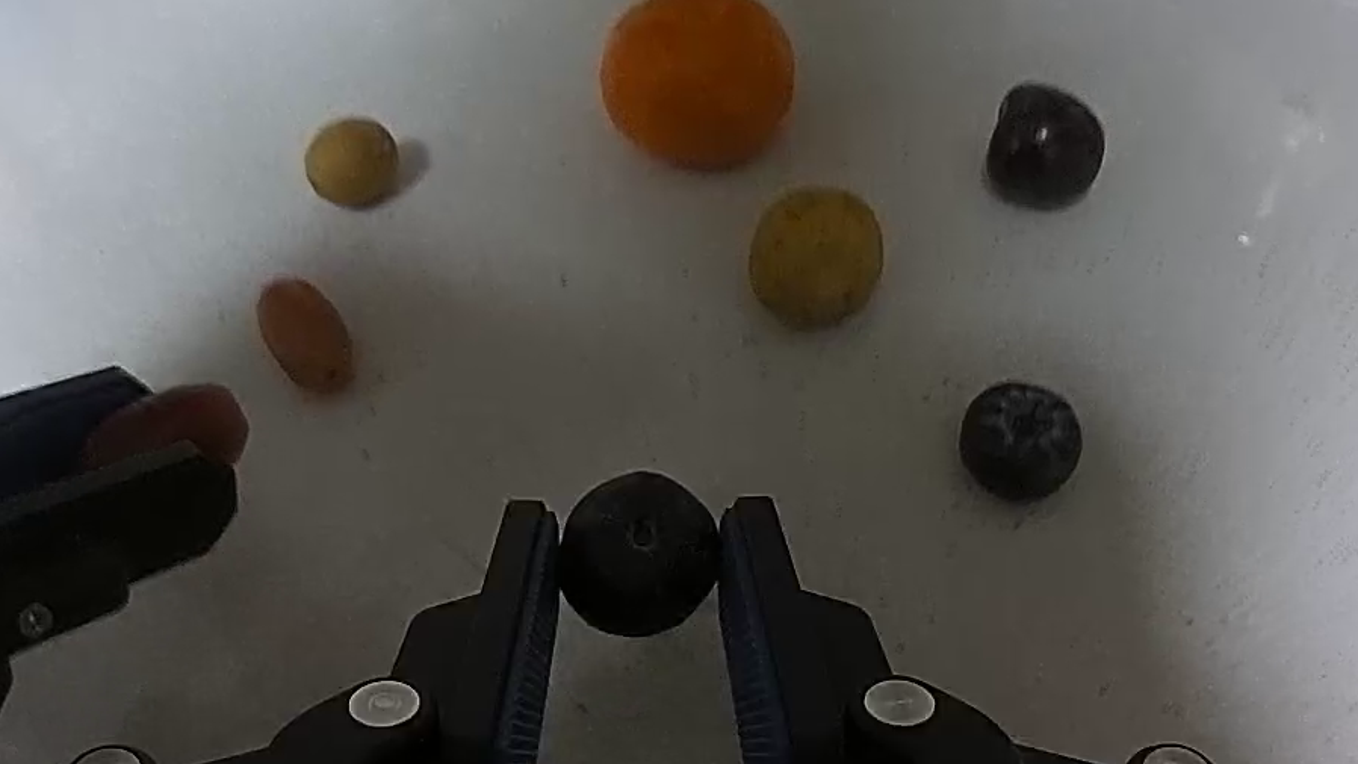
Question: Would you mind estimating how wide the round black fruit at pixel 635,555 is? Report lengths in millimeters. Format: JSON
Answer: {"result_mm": 22}

